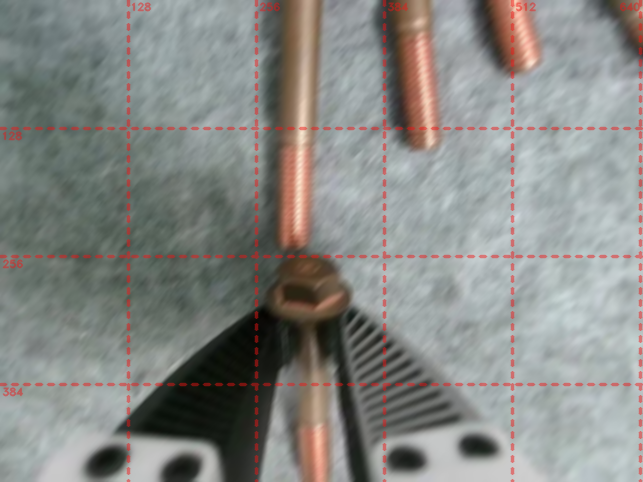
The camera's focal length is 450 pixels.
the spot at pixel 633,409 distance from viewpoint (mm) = 131
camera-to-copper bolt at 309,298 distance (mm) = 108
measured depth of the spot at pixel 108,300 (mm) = 135
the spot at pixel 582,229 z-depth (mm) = 123
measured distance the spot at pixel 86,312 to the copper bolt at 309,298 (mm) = 73
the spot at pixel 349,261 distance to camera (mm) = 129
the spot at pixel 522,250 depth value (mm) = 125
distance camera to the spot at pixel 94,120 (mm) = 126
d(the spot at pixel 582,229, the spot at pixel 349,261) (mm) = 63
